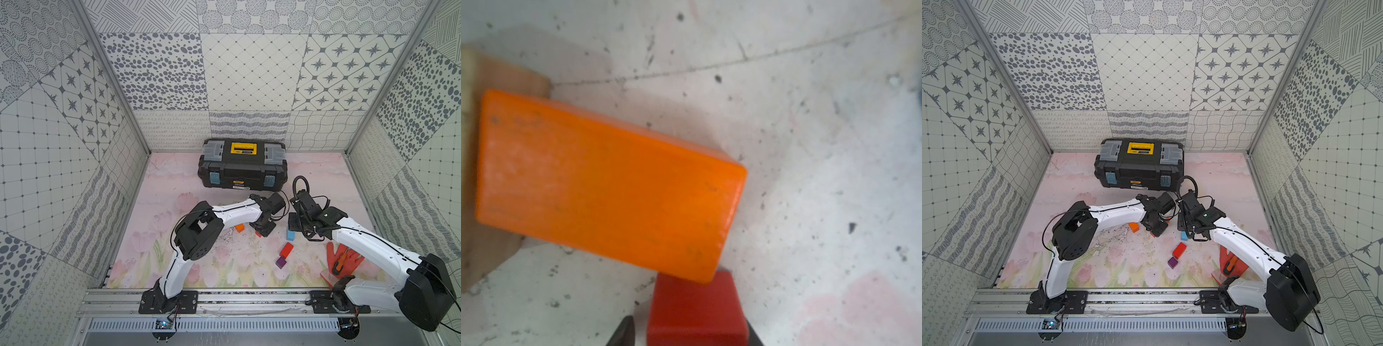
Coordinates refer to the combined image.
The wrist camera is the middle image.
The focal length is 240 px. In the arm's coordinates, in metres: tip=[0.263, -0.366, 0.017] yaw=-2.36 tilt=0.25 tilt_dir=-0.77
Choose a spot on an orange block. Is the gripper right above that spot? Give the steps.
Orange block: at (606, 187)
Going straight down, the gripper lands at: (685, 330)
Offset right in the image ≈ -0.017 m
Offset up in the image ≈ 0.059 m
Image right, in the arm's axes = (cos(yaw), sin(yaw)) = (cos(-2.36), sin(-2.36)) = (-0.710, -0.704)
Image up, in the arm's axes = (-sin(yaw), cos(yaw)) = (0.704, -0.710)
Move = offset right · image right + offset up · image up = -0.017 · (-0.710, -0.704) + 0.059 · (0.704, -0.710) = (0.054, -0.030) m
New position = tip + move = (0.263, -0.366) + (0.054, -0.030) = (0.317, -0.396) m
Length of the move = √(0.054² + (-0.030)²) = 0.062 m
Lined up (within 0.02 m)? 0.062 ≥ 0.02, so no
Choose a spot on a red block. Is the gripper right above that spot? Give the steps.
Red block: at (695, 340)
Going straight down, the gripper lands at: (685, 330)
Offset right in the image ≈ 0.003 m
Offset up in the image ≈ 0.018 m, ignoring height (the point only appears below the landing spot because of the viewpoint)
Image right, in the arm's axes = (cos(yaw), sin(yaw)) = (cos(-2.36), sin(-2.36)) = (-0.710, -0.704)
Image up, in the arm's axes = (-sin(yaw), cos(yaw)) = (0.704, -0.710)
Move = offset right · image right + offset up · image up = 0.003 · (-0.710, -0.704) + 0.018 · (0.704, -0.710) = (0.011, -0.015) m
New position = tip + move = (0.263, -0.366) + (0.011, -0.015) = (0.274, -0.381) m
Length of the move = √(0.011² + (-0.015)²) = 0.019 m
Lined up (within 0.02 m)? 0.019 < 0.02, so yes
